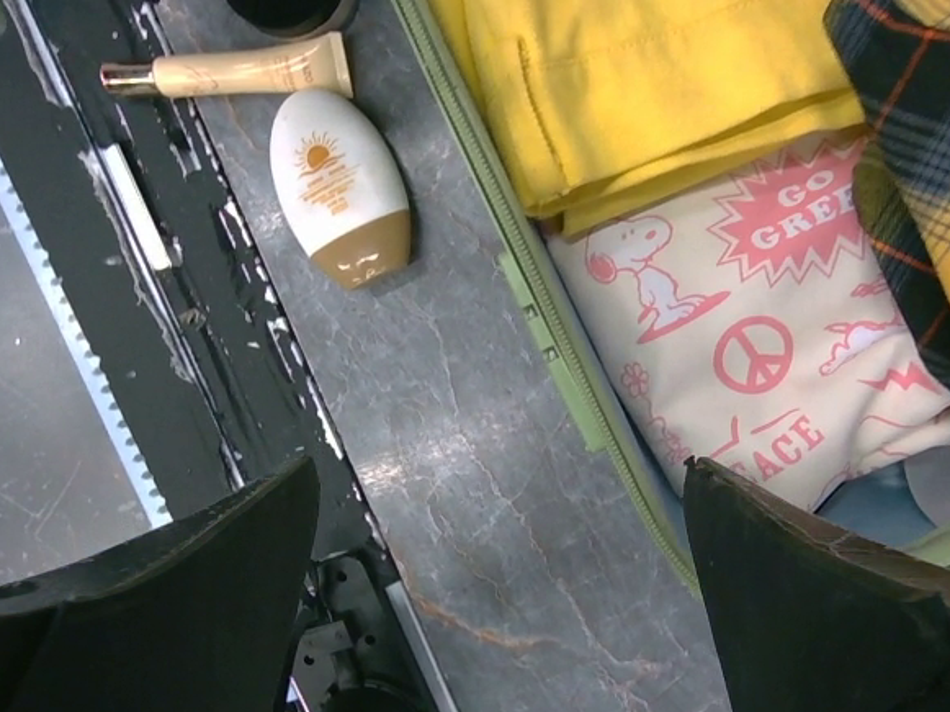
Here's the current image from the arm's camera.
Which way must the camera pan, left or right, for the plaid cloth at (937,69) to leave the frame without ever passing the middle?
left

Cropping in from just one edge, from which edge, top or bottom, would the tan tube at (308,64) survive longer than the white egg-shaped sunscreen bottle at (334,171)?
bottom

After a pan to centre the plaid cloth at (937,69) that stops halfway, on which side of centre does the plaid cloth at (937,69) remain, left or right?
right

